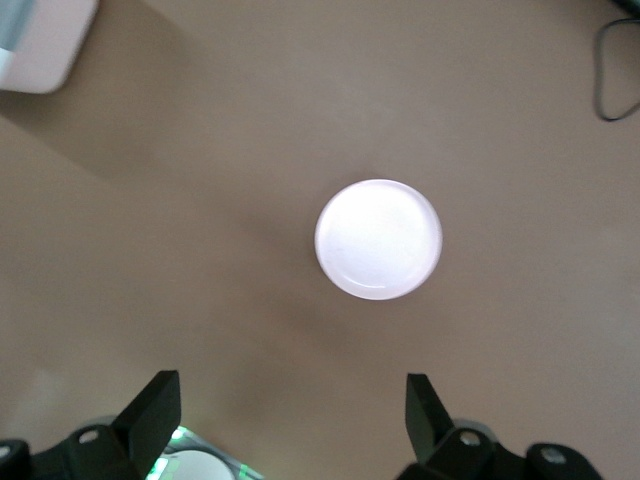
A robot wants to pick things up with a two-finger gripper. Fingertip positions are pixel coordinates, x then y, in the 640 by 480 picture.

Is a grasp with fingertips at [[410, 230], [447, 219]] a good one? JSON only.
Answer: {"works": true}

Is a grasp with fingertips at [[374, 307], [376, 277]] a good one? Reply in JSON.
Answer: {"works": true}

